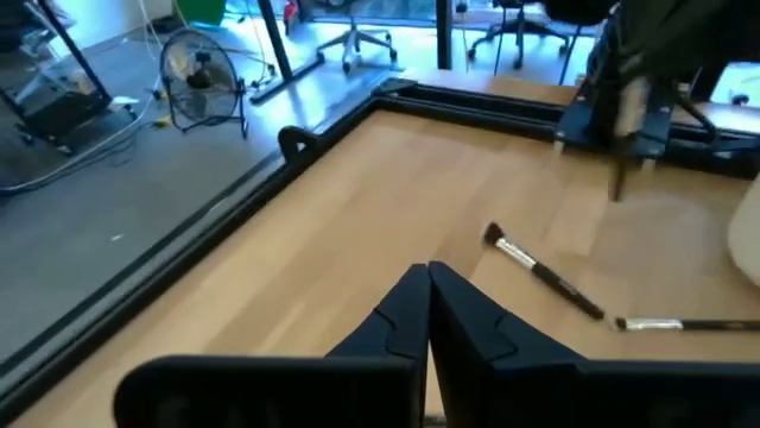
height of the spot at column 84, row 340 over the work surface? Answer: ~1.7 cm
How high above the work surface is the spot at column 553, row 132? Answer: ~1.8 cm
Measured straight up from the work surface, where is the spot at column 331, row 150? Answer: ~0.0 cm
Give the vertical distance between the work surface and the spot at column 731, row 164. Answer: ~1.9 cm
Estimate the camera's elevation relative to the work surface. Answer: ~32.0 cm
